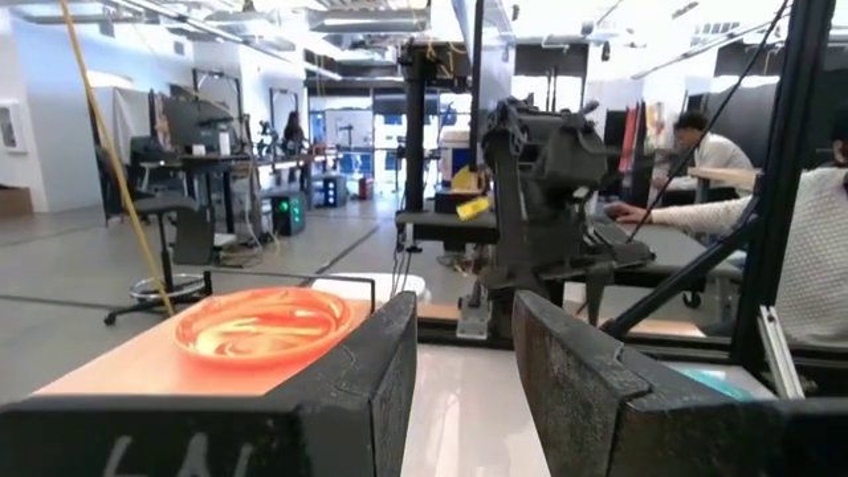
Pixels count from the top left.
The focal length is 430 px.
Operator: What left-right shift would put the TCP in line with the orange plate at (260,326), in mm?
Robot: 169 mm left
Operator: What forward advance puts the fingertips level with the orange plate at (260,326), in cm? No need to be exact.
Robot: ~26 cm
